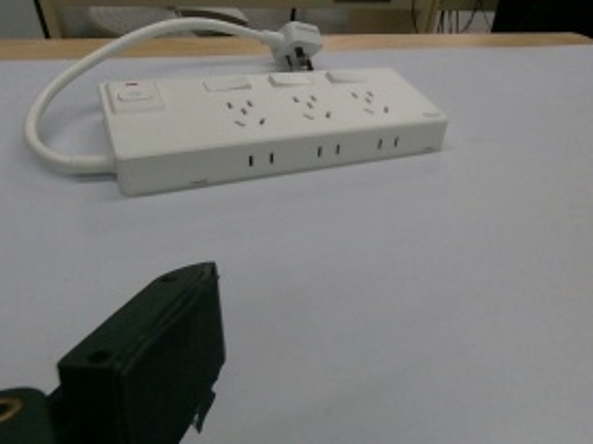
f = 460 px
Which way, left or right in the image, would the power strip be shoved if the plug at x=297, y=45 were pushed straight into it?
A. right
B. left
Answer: B. left
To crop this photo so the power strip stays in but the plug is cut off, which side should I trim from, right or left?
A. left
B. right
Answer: B. right
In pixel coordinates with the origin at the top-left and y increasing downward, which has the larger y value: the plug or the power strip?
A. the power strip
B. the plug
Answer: A. the power strip
